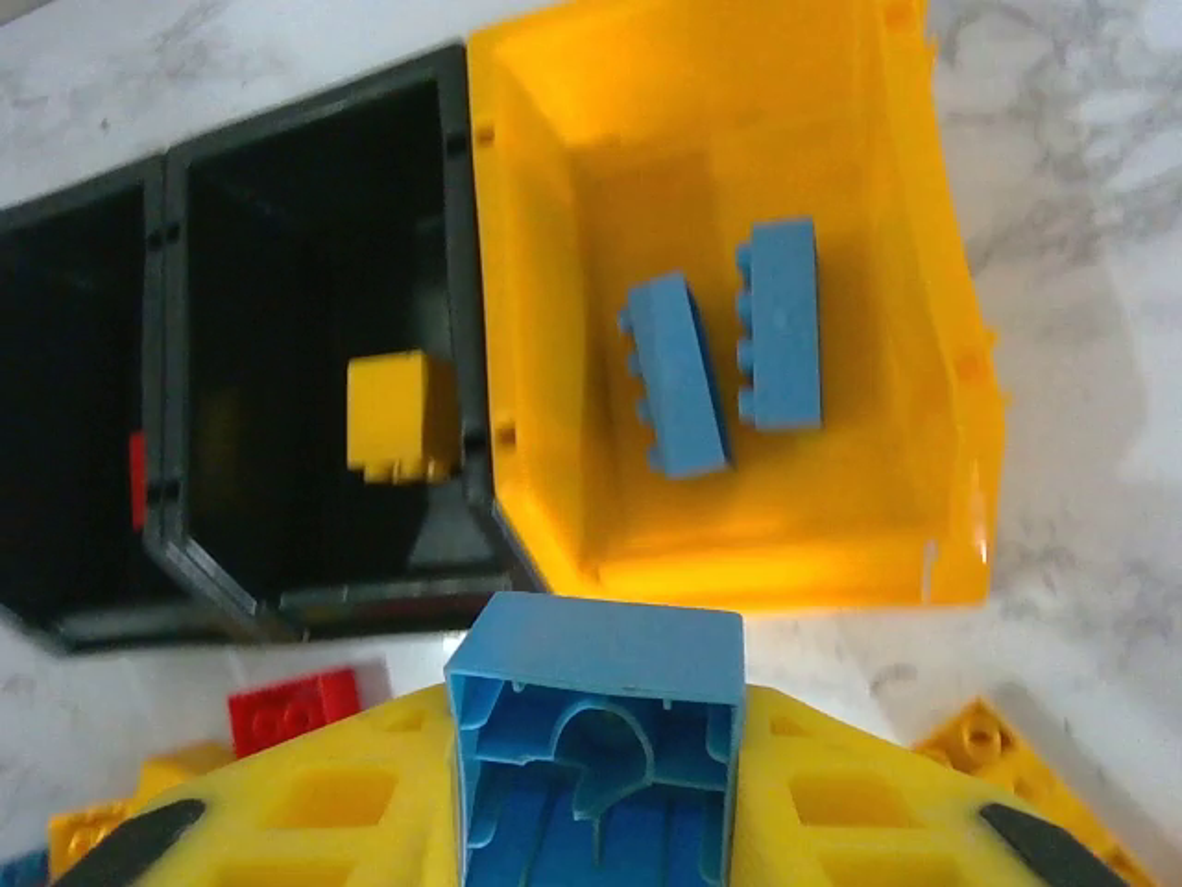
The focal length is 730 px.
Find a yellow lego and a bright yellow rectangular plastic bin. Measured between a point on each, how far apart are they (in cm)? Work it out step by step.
Yellow lego: at (403, 405), depth ≈ 26.0 cm
Bright yellow rectangular plastic bin: at (647, 128), depth ≈ 25.5 cm
Offset in the image plane ≈ 13.0 cm
Depth offset = 26.0 − 25.5 = 0.5 cm
Distance = √(offset in the image plane² + depth offset²) = √(13.0² + 0.5²) = 13.0 cm
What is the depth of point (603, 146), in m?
0.263
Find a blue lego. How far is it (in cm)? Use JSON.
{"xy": [601, 725], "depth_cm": 8.7}
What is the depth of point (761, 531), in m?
0.243
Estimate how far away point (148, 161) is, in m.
0.257
